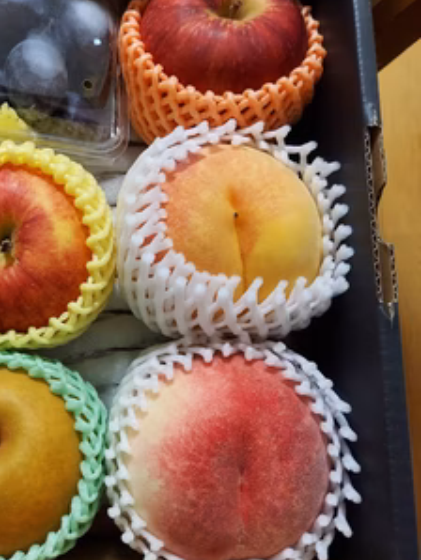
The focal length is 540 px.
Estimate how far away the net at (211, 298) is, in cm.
28.7
